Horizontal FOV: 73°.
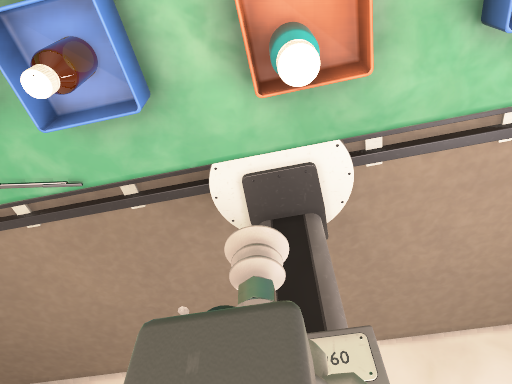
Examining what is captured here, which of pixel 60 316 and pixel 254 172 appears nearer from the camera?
pixel 254 172

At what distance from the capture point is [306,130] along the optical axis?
360 millimetres

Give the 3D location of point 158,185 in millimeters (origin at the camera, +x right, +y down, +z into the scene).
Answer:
(-376, -25, 1343)

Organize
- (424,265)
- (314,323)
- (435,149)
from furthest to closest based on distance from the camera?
(424,265) > (435,149) > (314,323)

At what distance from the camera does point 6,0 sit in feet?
0.95

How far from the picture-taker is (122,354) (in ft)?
6.69

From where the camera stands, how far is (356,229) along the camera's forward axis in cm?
148.4

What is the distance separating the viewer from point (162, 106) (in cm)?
34.3

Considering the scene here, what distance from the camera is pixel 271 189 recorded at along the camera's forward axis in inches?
40.65

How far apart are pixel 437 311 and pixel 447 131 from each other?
3.518 feet

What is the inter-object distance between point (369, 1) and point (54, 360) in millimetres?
2500

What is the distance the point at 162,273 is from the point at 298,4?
60.07 inches

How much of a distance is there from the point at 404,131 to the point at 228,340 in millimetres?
1262

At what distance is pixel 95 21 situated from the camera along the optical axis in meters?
0.29

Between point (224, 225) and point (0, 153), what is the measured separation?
111.6cm

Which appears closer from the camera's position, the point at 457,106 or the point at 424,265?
the point at 457,106

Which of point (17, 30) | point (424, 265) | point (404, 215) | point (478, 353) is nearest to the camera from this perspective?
point (17, 30)

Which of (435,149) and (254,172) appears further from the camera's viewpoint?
(435,149)

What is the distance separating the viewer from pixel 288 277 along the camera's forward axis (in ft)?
2.96

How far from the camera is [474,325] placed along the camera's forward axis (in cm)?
190.1

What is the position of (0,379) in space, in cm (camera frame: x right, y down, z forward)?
(-161.4, 118.5, 219.7)

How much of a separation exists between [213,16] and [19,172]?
10.83 inches

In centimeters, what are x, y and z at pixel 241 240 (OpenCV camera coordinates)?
(-0.5, 1.8, 12.7)
